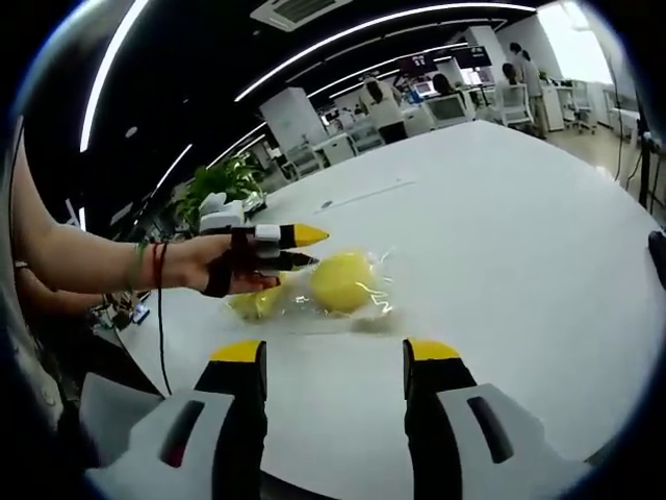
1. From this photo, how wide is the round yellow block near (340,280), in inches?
Around 2.9 inches
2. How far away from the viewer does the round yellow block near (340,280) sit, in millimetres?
Around 257 millimetres
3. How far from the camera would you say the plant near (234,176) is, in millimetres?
Around 771 millimetres
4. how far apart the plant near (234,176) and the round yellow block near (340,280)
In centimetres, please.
Around 72.2 centimetres
